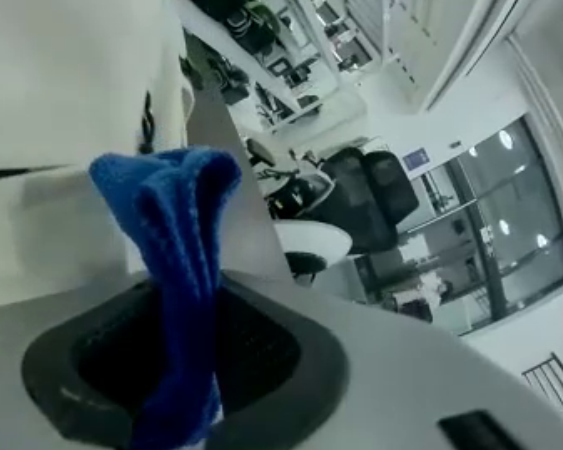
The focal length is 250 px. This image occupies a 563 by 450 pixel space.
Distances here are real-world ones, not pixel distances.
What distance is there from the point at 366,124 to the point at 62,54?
559.4 cm

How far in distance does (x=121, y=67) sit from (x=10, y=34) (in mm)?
66

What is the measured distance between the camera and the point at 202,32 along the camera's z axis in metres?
0.781

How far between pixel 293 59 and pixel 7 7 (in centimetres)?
174.8

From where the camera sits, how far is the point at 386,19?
1240 mm

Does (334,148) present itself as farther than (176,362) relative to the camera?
Yes

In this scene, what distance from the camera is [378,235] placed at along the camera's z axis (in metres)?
1.193

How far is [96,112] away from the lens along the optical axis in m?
0.099

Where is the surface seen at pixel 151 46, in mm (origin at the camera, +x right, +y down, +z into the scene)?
(-82, -118, 122)

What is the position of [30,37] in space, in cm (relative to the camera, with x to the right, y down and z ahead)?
(-11.6, -8.4, 5.6)

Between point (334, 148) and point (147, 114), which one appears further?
point (334, 148)

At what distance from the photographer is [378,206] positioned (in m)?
1.231

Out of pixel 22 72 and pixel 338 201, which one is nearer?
pixel 22 72

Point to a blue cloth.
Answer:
(172, 216)

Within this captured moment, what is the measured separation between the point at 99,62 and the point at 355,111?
538.3 cm

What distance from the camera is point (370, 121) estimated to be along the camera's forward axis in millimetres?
4965

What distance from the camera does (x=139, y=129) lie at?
126 mm

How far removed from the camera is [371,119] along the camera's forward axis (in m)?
4.955
